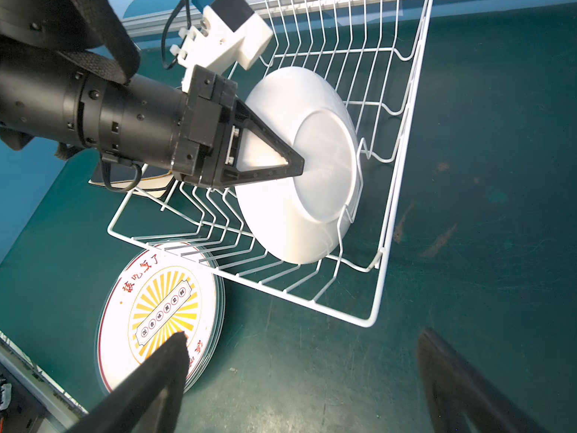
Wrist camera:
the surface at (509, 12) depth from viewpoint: 35.8 cm.
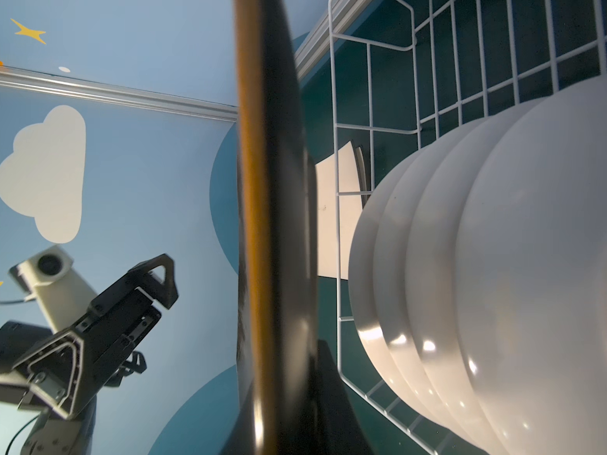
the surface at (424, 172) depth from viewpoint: 16.0 cm.
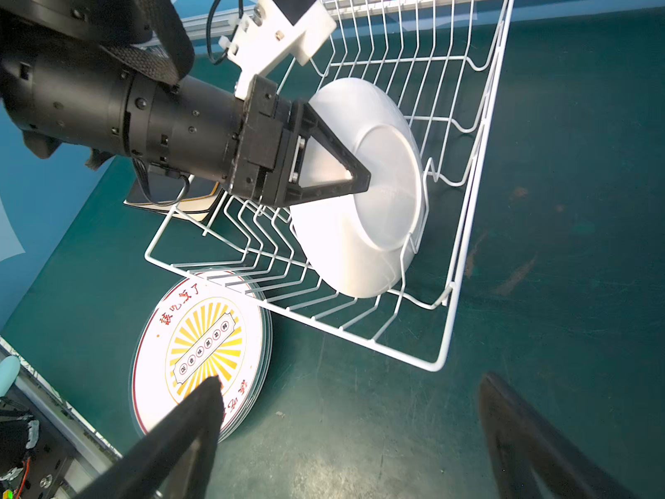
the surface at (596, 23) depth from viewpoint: 34.1 cm.
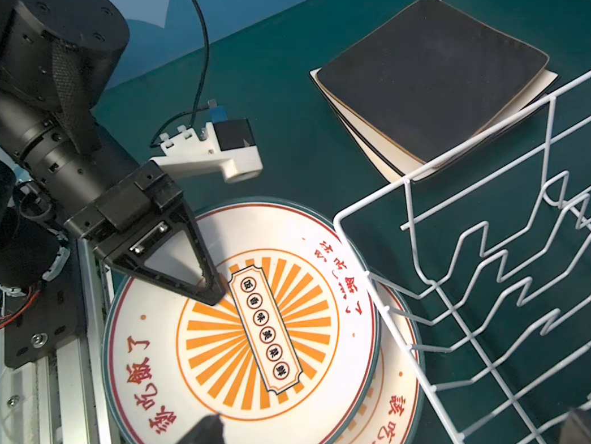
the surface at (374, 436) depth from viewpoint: 28.1 cm.
